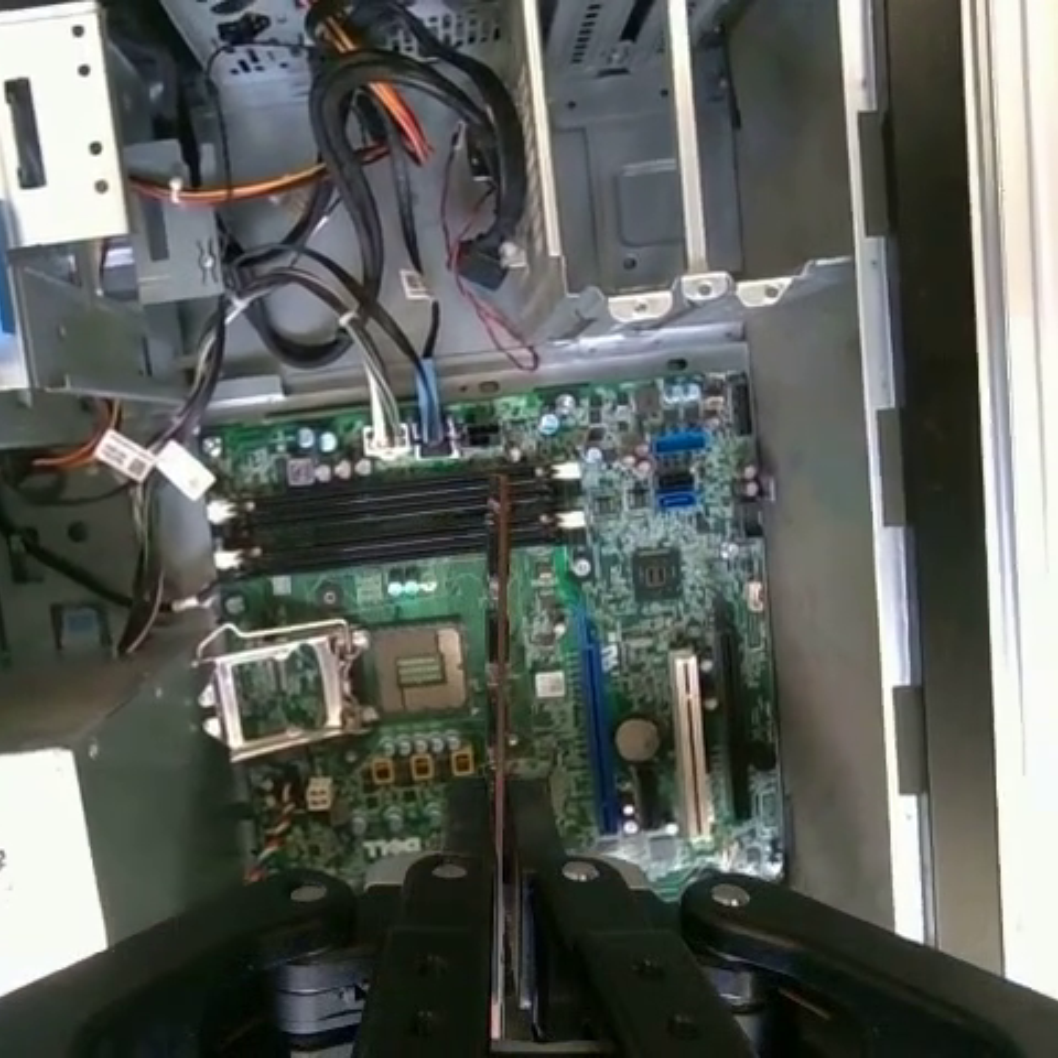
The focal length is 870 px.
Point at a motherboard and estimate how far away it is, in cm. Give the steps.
Location: (635, 695)
Opposite edges: (241, 660), (767, 630)
Apparent size = sqrt((767 - 241)^2 + (660 - 630)^2) = 527 px
Actual size: about 23.3 cm
Distance = focal length * actual size / apparent size = 870 * 23.3 / 527 = 38.5 cm
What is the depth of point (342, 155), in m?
0.310
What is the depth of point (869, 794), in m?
0.278
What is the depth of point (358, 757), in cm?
40.2
